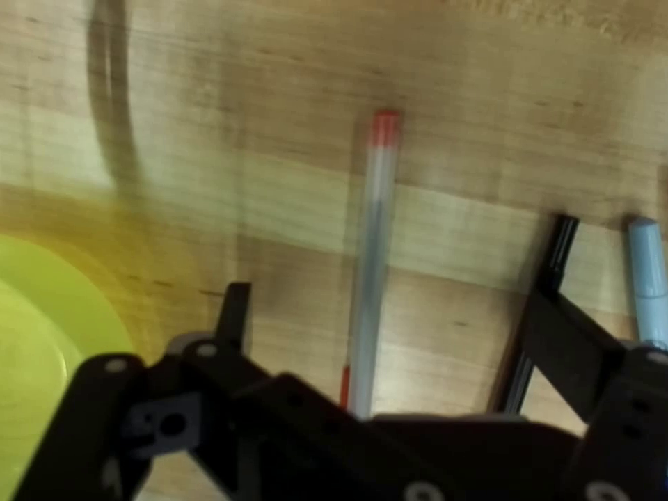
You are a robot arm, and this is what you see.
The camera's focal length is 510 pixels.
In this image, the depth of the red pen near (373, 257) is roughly 16.6 cm.
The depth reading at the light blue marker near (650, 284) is 16.2 cm.
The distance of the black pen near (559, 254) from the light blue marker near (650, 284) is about 2.8 cm.
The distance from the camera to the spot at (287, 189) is 16.2 cm.
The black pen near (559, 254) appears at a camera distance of 16.4 cm.
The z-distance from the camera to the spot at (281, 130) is 15.7 cm.
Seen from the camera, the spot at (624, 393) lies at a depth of 9.9 cm.
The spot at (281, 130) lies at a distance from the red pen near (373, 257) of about 5.0 cm.
